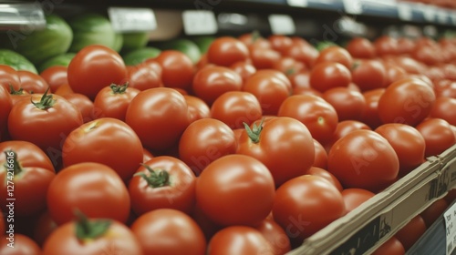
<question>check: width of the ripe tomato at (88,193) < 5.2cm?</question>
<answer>no</answer>
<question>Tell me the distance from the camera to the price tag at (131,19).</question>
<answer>100.2cm</answer>
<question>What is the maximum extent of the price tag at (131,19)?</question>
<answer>7.3cm</answer>
